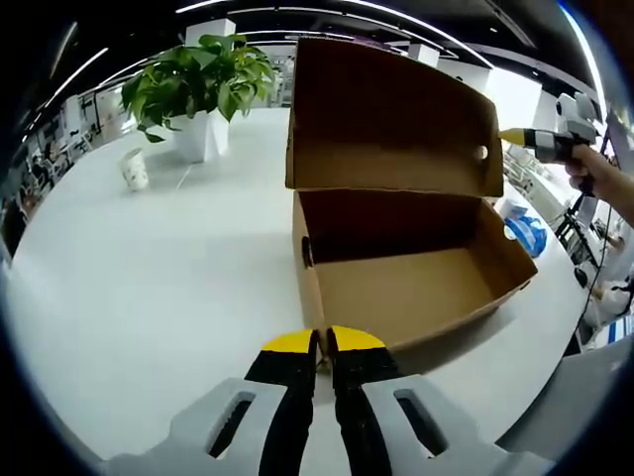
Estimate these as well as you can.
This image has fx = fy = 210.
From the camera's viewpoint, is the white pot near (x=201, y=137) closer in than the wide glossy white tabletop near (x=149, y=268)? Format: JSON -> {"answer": false}
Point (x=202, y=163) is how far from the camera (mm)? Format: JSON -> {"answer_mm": 413}
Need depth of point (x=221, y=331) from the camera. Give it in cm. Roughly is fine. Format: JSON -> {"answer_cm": 18}
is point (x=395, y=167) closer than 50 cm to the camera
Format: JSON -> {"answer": true}
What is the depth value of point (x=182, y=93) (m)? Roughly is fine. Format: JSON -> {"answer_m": 0.25}
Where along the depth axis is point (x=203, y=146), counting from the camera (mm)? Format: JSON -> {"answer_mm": 387}
